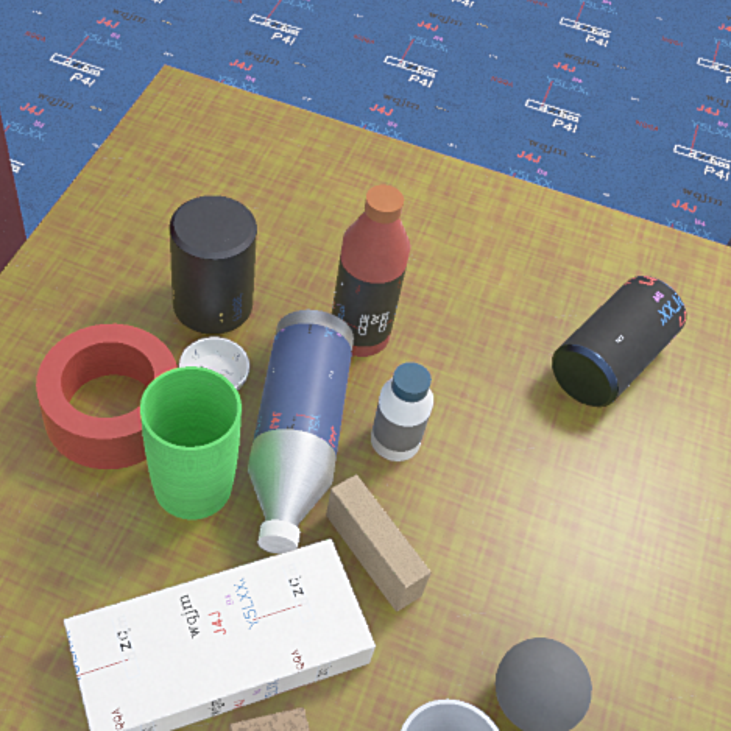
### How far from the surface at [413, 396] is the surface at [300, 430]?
Approximately 9.3 cm.

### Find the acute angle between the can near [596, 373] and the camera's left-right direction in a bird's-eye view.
Approximately 49 deg.

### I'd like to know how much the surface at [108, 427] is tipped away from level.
Approximately 0 deg.

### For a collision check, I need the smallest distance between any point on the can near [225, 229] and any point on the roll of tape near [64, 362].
Approximately 5.1 cm.

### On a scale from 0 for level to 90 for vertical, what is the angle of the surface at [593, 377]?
Approximately 90 deg.

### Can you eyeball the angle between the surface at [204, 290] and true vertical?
Approximately 0 deg.

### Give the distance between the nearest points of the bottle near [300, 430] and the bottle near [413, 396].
Approximately 2.7 cm.

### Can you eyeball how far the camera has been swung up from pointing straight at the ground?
Approximately 37 deg.

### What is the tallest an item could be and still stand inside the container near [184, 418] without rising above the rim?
Approximately 11.0 cm.

